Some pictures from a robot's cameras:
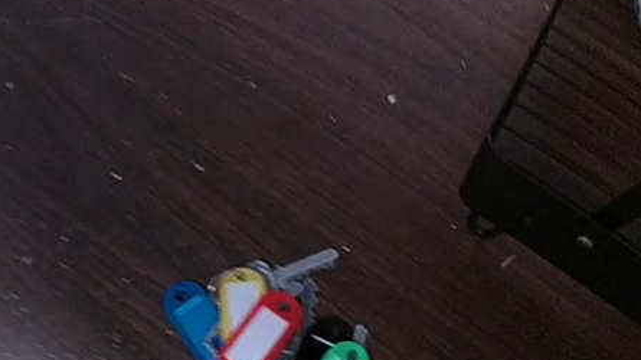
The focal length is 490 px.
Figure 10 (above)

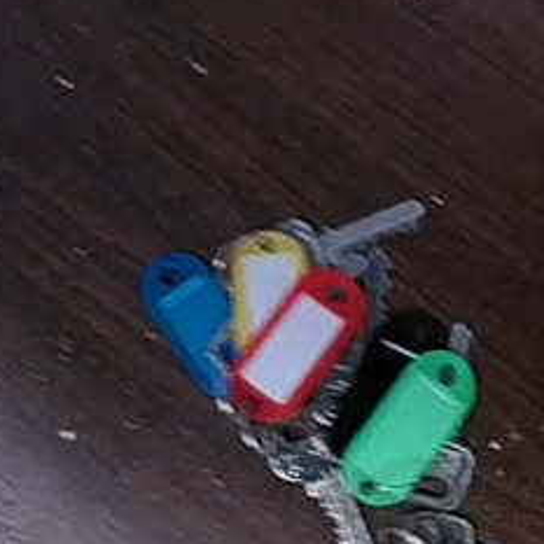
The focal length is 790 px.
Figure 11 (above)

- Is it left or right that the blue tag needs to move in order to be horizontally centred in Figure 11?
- Right
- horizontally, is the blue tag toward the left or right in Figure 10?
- Left
